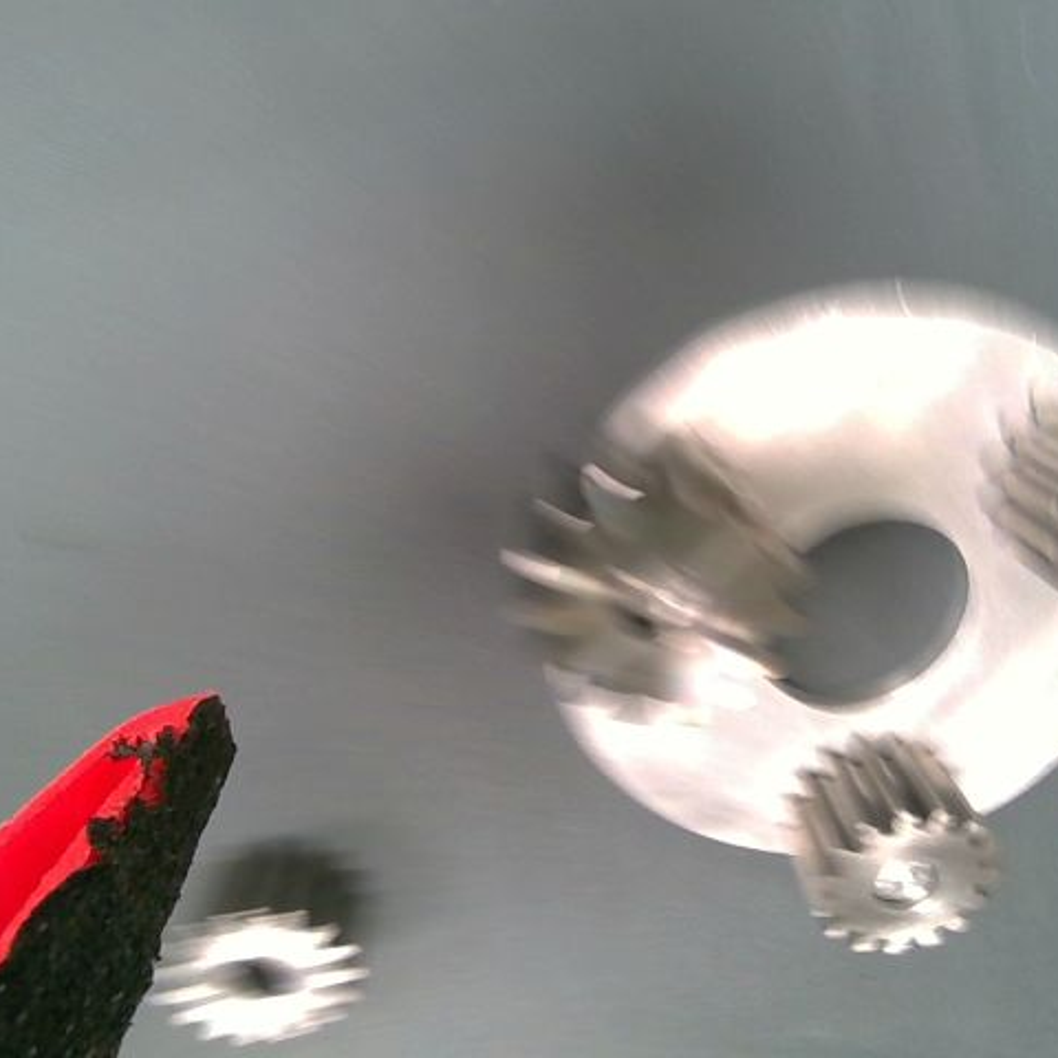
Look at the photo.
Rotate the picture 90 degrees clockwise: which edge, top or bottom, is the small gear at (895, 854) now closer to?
Bottom.
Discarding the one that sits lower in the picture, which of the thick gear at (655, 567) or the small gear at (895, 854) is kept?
The thick gear.
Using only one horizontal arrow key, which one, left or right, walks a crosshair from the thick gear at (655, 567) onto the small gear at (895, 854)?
Right.
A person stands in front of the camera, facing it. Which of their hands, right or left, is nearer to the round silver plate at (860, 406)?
Left.
